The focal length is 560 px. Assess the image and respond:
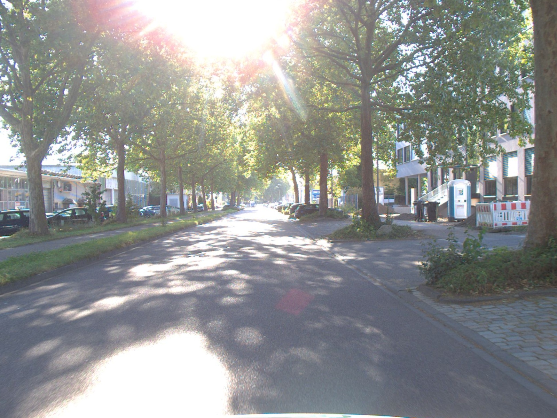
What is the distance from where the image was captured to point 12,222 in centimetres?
2959

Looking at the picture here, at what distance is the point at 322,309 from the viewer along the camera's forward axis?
8321 mm

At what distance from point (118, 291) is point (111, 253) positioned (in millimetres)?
9160

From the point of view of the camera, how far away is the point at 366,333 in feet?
22.2

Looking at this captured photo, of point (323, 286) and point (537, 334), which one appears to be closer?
point (537, 334)

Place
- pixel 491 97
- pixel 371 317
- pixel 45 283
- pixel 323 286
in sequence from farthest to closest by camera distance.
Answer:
pixel 491 97, pixel 45 283, pixel 323 286, pixel 371 317

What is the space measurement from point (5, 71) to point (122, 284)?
768 inches

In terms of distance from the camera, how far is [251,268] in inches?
539

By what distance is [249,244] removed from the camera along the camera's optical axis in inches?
867

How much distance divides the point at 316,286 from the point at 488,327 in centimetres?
432

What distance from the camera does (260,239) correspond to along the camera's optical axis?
24.9 m

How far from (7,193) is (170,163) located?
18.3 meters

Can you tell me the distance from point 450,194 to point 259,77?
16038 mm

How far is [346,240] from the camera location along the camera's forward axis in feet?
75.9

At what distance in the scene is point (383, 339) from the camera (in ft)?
21.6

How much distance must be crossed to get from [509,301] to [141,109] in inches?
1020

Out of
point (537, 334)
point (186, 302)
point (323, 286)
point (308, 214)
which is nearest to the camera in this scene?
point (537, 334)

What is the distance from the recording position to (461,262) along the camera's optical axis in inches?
393

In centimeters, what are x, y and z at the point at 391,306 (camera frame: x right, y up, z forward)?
(173, -142, 865)

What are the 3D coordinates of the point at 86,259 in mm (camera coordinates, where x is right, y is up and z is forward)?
(-5535, -1381, 16223)

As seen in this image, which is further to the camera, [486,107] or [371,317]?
[486,107]

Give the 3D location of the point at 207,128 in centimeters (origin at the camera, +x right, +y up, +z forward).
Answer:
(-640, 687, 5038)

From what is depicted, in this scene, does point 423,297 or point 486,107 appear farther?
point 486,107
